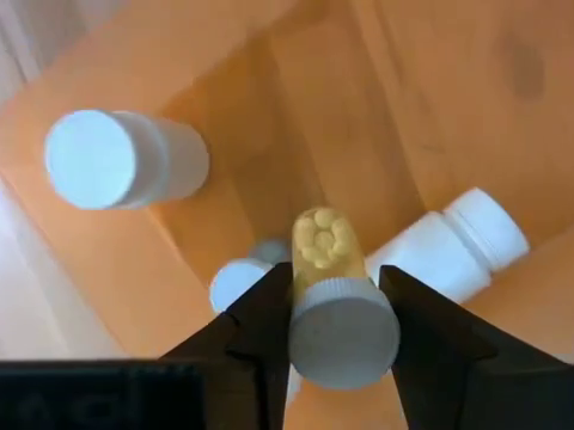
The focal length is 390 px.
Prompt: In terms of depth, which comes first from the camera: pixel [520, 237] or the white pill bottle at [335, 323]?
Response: the white pill bottle at [335, 323]

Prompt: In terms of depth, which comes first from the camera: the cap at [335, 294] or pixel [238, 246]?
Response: the cap at [335, 294]

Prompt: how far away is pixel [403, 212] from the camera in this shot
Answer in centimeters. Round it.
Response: 20 centimeters

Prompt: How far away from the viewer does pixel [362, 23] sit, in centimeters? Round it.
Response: 19 centimeters

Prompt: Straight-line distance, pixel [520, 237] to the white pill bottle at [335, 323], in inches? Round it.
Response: 4 inches

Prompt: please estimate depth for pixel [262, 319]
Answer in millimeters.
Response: 72 millimeters

